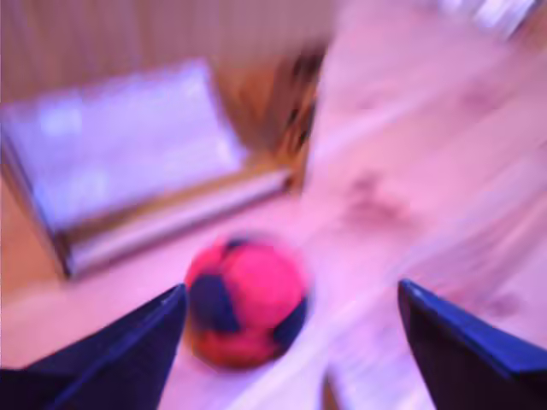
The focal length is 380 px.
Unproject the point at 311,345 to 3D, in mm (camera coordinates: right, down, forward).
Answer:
(17, 66, 185)

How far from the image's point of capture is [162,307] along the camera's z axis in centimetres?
11.0

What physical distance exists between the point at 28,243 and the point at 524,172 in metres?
0.33

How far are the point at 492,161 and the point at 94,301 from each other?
0.28m

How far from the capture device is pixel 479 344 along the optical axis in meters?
0.09

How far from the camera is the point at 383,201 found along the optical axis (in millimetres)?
255

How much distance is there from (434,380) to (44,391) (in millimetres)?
91

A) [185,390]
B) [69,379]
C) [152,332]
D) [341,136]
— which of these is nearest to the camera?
[69,379]

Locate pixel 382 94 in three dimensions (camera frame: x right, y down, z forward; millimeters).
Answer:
(96, -103, 348)

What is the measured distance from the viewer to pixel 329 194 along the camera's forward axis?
256 millimetres

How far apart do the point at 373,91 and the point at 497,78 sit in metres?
0.14

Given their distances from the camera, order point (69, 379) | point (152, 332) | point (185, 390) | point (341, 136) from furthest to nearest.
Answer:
point (341, 136), point (185, 390), point (152, 332), point (69, 379)

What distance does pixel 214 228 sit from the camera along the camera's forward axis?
0.23 meters

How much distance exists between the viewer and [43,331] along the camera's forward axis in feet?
0.59

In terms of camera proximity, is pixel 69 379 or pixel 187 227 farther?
pixel 187 227

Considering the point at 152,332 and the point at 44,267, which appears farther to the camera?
the point at 44,267

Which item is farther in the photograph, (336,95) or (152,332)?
(336,95)

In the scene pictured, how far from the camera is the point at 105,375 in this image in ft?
0.27

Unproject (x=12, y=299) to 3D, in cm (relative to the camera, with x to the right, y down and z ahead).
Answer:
(-13.1, 4.5, 19.2)

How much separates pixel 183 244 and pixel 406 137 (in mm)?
193

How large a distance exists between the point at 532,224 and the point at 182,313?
23.2 cm

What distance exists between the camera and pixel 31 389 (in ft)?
0.20

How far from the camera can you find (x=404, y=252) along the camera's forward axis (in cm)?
22.7
